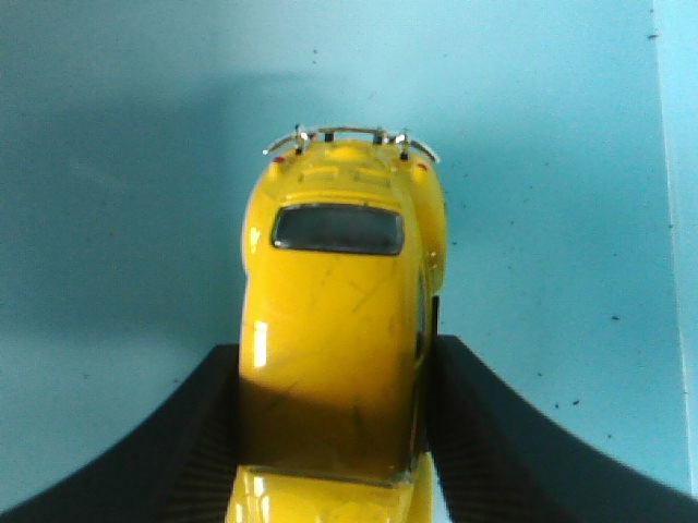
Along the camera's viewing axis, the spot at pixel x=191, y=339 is 16.9 centimeters out.
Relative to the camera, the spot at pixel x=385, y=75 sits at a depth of 16.9 centimeters.
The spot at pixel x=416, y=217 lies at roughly 11.2 centimeters from the camera.
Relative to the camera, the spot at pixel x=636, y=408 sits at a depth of 16.2 centimeters.
